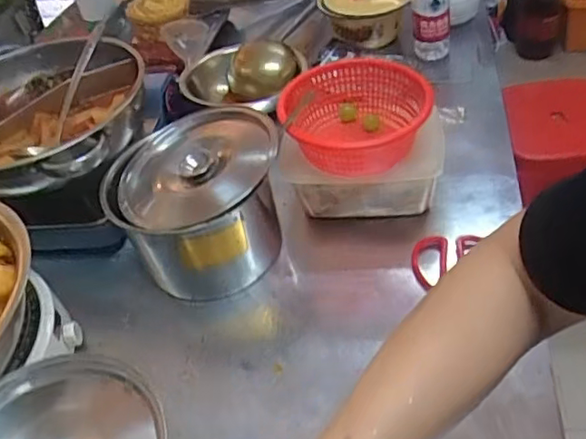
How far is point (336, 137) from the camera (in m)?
0.683
